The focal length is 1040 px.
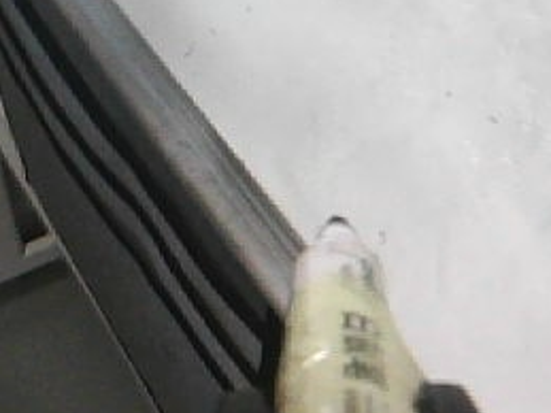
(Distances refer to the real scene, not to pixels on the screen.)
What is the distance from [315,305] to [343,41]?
0.673ft

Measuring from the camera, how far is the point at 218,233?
340mm

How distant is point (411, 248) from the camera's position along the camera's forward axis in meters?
0.294

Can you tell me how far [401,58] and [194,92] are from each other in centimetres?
8.4

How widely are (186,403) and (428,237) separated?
374mm

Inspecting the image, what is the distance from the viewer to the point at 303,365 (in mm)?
120

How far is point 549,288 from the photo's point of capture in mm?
265

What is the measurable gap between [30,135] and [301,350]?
0.608 metres

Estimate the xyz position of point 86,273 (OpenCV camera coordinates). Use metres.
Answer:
(-0.127, 0.045, 0.714)

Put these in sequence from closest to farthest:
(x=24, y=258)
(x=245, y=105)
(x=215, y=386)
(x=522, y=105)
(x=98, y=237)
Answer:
(x=522, y=105)
(x=245, y=105)
(x=215, y=386)
(x=98, y=237)
(x=24, y=258)

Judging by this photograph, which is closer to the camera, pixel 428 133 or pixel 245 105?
pixel 428 133

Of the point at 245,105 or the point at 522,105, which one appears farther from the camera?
the point at 245,105

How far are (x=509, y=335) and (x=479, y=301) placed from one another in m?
0.013

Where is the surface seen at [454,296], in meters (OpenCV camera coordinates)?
(0.049, 0.025, 0.283)

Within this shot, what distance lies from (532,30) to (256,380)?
0.287m

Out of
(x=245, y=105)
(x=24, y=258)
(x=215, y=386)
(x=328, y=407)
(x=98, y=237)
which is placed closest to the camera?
(x=328, y=407)

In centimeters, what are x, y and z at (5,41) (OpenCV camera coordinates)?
(-16.9, -10.4, 66.9)

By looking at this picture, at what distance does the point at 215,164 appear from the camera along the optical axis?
0.345 metres

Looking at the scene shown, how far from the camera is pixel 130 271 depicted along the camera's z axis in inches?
24.16

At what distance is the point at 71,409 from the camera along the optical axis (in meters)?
1.268

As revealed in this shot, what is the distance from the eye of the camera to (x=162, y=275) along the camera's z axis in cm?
55.6

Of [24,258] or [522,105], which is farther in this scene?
[24,258]

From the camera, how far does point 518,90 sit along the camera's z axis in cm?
28.1
